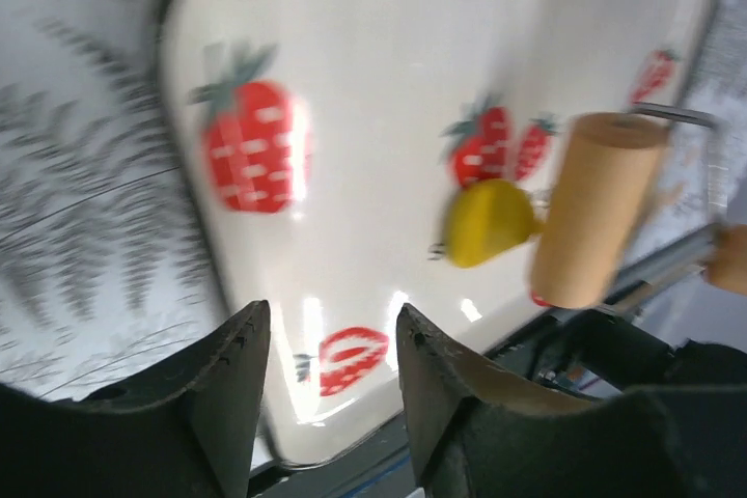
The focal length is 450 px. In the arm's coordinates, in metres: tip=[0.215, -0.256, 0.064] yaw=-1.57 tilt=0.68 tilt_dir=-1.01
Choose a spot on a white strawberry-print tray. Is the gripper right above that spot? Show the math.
White strawberry-print tray: pixel (354, 106)
Spot straight below the gripper: (261, 247)
Error right in the picture ≈ 0.045 m
Error up in the picture ≈ 0.052 m
Picture right, in the arm's axes = (cos(yaw), sin(yaw)) = (cos(-1.57), sin(-1.57)) = (0.001, -1.000)
Picture up, in the arm's axes = (-sin(yaw), cos(yaw)) = (1.000, 0.001)
Move = error right * picture right + error up * picture up = 0.045 * (0.001, -1.000) + 0.052 * (1.000, 0.001) = (0.052, -0.045) m
Target = tip + move = (0.215, -0.256) + (0.052, -0.045) = (0.267, -0.301) m
Distance to move = sqrt(0.052^2 + (-0.045)^2) = 0.069 m
Lined up (within 0.02 m)? 0.069 >= 0.02, so no
